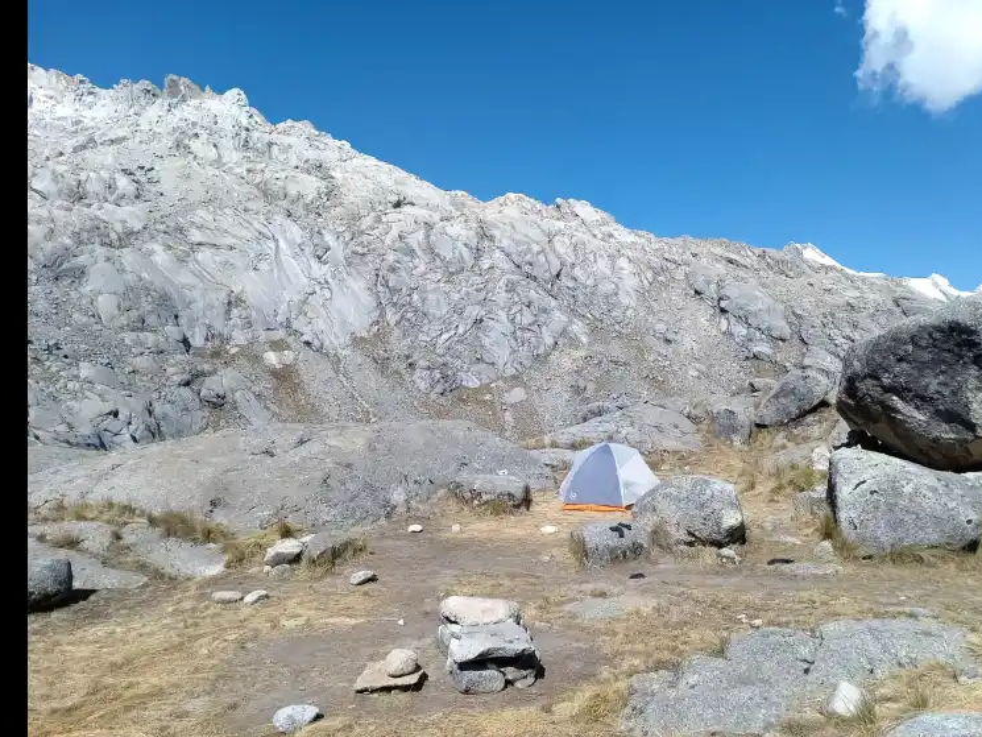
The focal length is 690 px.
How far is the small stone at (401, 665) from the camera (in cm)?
668.8
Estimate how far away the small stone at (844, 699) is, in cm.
530.1
